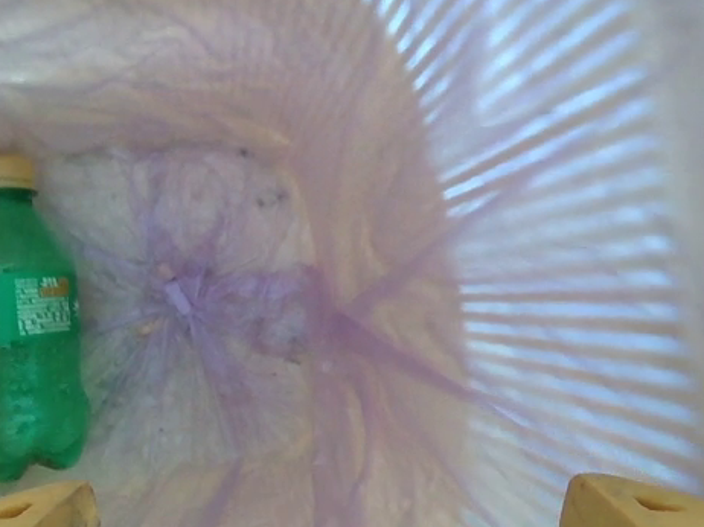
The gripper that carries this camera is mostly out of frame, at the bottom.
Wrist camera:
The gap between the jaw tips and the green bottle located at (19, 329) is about 0.240 meters.
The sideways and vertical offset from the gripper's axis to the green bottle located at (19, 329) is 0.147 meters left and 0.070 meters down.
